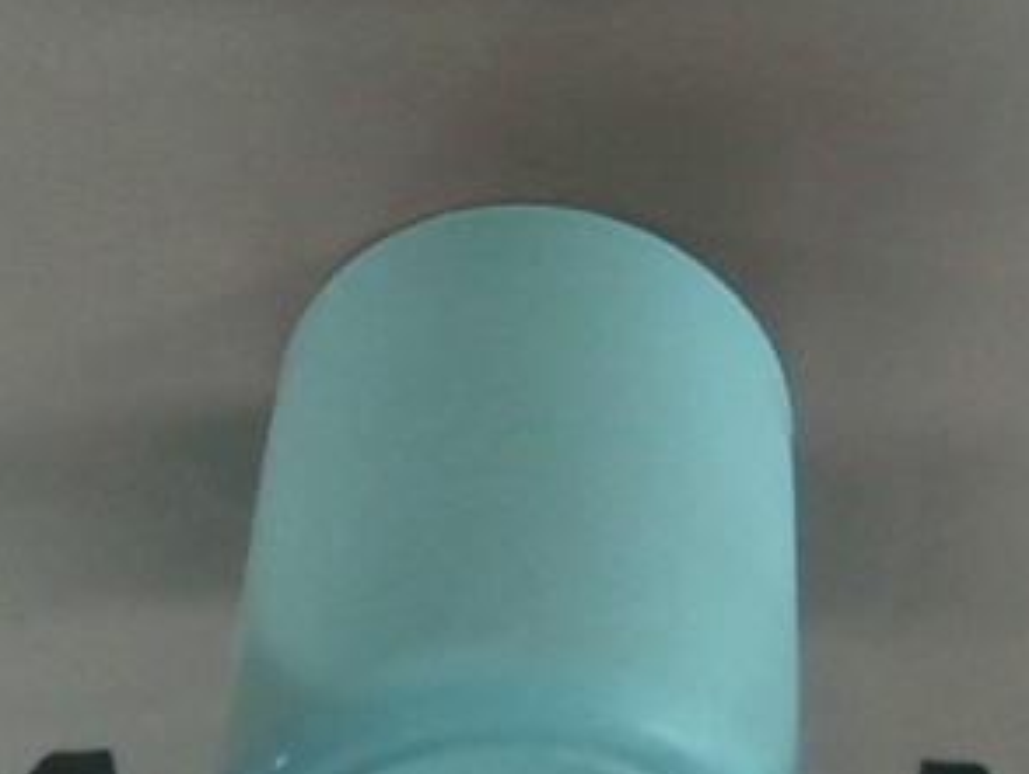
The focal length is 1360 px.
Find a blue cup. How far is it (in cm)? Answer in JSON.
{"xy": [516, 733], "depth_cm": 11.7}
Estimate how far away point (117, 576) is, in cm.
20.9
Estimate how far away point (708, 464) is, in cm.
15.6
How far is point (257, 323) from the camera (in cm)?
19.1
